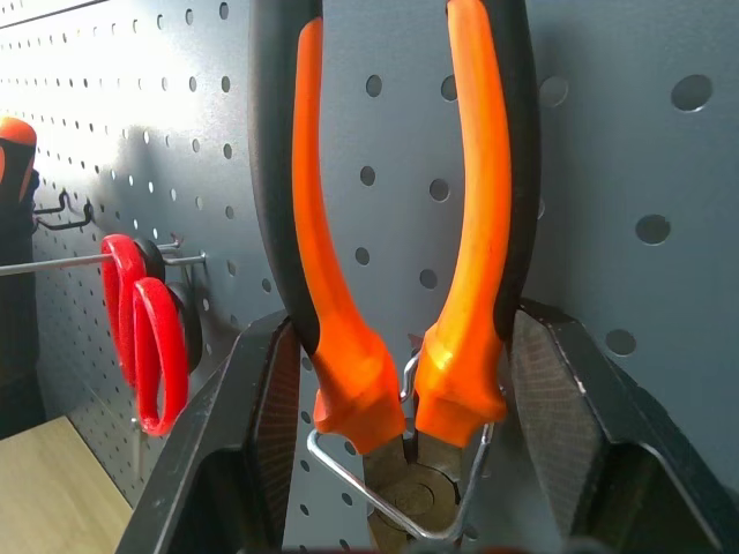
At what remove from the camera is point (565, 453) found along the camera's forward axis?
0.071 metres

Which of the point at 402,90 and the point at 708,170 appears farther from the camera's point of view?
the point at 402,90

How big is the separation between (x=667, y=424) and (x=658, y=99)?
6.2 centimetres

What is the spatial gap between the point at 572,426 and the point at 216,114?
163 mm

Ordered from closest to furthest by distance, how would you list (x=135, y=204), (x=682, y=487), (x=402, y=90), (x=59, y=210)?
(x=682, y=487)
(x=402, y=90)
(x=135, y=204)
(x=59, y=210)

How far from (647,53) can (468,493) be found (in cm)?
10.5

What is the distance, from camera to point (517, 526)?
128 mm

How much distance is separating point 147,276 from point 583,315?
180 mm

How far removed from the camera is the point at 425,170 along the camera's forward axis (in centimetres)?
12.3

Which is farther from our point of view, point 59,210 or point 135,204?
point 59,210

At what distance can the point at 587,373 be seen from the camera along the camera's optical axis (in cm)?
6.9

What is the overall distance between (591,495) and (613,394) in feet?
0.049

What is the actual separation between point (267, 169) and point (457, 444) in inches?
2.75

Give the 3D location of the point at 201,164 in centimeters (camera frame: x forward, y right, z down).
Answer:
(19.1, -6.8, -4.7)

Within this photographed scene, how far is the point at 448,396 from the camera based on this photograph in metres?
0.089

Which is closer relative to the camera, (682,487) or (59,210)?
(682,487)

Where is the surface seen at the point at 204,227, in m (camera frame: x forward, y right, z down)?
(0.199, -0.069, -0.021)

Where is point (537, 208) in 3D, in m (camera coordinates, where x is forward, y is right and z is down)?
(0.081, 0.031, -0.012)

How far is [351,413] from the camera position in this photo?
3.59 inches

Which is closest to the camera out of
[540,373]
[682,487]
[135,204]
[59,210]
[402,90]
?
[682,487]

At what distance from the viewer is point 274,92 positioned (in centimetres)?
7.0

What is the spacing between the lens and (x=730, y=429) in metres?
0.095

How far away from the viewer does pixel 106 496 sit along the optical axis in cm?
38.7
